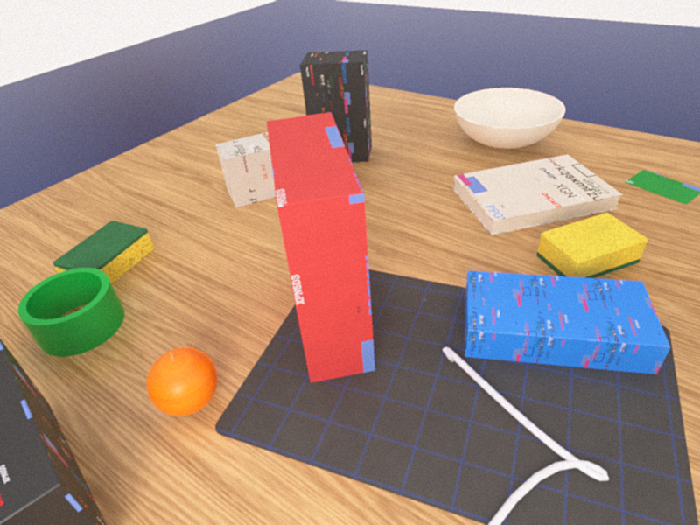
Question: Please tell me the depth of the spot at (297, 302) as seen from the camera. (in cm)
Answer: Around 40.7 centimeters.

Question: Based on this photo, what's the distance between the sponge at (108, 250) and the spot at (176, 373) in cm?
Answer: Around 26.6 centimeters.

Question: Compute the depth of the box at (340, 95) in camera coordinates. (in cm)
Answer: Around 75.8 centimeters.

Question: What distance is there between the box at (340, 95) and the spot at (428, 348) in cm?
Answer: Around 44.2 centimeters.

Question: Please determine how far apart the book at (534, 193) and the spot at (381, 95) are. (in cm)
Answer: Around 50.7 centimeters.

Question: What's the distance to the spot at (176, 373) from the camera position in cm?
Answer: Around 42.4 centimeters.

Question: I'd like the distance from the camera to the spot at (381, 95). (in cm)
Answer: Around 106.0 centimeters.

